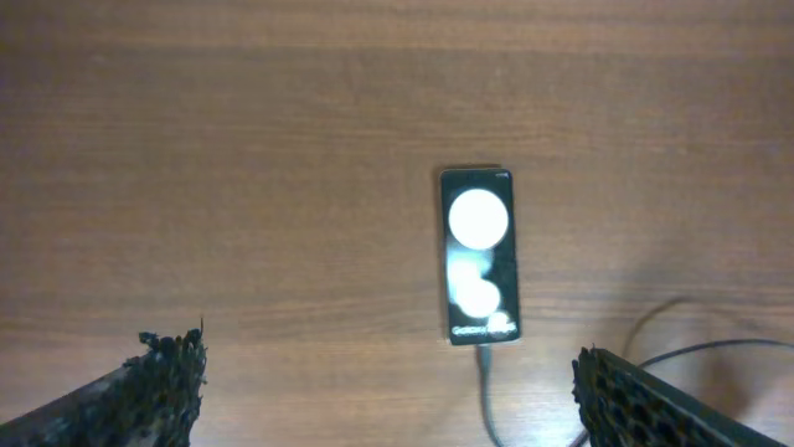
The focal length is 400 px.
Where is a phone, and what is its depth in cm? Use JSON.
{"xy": [480, 267], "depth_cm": 38.3}
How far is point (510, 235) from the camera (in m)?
0.388
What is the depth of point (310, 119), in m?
0.385
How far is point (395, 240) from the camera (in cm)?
38.4
